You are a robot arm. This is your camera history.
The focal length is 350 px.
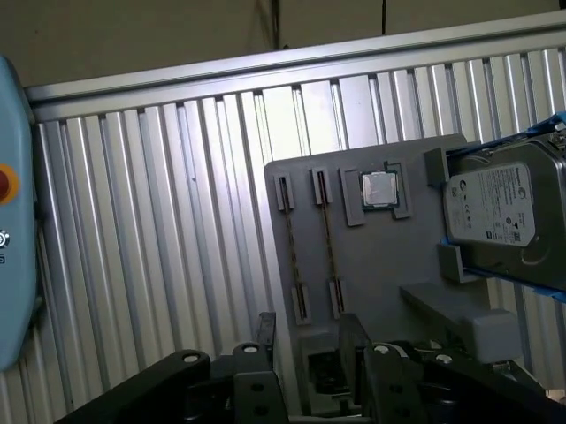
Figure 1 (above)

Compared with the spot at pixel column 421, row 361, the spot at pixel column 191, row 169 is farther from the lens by 24 centimetres.
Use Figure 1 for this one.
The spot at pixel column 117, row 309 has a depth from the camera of 35 centimetres.
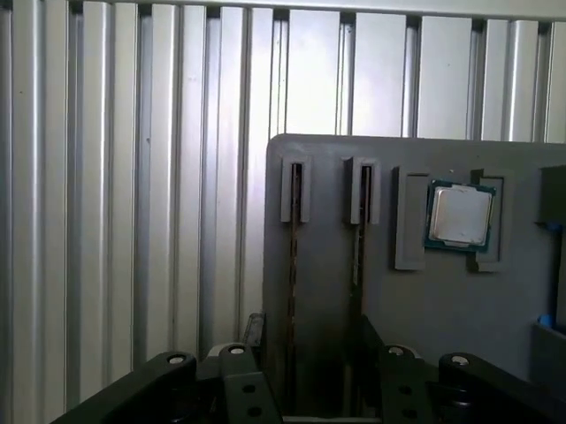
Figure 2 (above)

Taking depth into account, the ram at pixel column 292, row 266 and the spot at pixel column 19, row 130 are 18 centimetres apart.
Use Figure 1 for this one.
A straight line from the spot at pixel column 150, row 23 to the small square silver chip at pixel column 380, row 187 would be 111 centimetres long.
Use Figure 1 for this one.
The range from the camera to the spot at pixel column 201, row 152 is 35 centimetres.
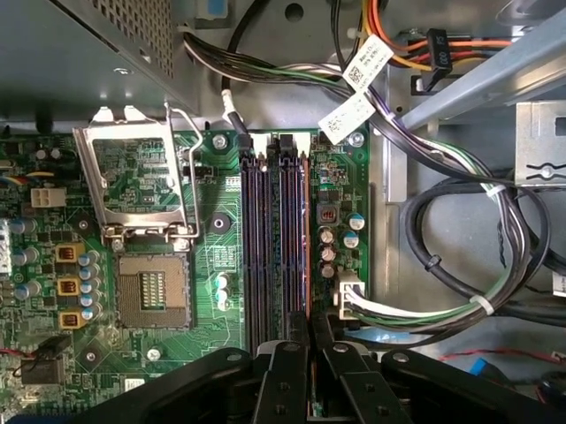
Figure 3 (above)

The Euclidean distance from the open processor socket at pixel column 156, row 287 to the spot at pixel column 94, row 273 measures 3 centimetres.
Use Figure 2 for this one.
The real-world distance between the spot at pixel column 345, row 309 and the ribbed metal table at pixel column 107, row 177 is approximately 16 centimetres.
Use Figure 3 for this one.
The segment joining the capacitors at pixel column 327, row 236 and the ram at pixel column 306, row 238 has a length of 1 centimetre.
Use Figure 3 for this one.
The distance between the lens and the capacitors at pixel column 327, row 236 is 18 centimetres.
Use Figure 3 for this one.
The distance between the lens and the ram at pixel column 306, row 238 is 18 centimetres.
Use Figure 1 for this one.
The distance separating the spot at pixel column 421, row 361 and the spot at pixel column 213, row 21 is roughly 124 centimetres.
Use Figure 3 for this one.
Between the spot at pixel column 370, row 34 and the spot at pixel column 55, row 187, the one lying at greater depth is the spot at pixel column 55, row 187.
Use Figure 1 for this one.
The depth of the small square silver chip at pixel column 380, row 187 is 34 centimetres.
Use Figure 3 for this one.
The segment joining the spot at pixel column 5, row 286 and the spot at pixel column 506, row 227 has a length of 26 centimetres.
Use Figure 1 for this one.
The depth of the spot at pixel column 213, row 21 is 112 centimetres.
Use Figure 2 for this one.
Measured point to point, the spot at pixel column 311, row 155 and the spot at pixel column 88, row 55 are 14 centimetres apart.
